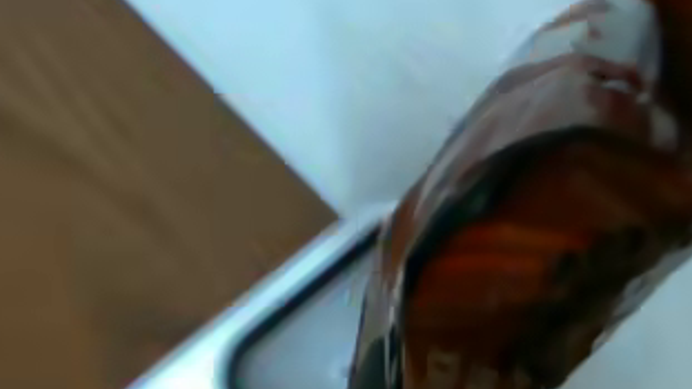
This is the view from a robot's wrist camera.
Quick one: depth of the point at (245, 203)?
approximately 0.324 m
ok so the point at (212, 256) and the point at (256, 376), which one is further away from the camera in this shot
the point at (212, 256)
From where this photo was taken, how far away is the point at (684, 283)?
approximately 0.251 m
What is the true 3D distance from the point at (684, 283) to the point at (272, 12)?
approximately 0.191 m
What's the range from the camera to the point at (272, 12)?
approximately 0.296 m
